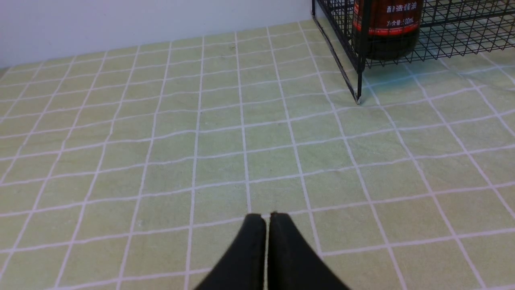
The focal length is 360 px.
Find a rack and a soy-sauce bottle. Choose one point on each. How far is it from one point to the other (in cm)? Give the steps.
Rack: at (467, 26), depth ≈ 47.6 cm
Soy-sauce bottle: at (394, 29), depth ≈ 33.5 cm
Difference across the image ≈ 15.6 cm
Depth difference = 47.6 - 33.5 = 14.1 cm
Total distance = √(difference across the image² + depth difference²) = √(15.6² + 14.1²) = 21.0 cm
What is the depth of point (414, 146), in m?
0.333
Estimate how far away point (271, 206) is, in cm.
29.9
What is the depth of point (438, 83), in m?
0.400
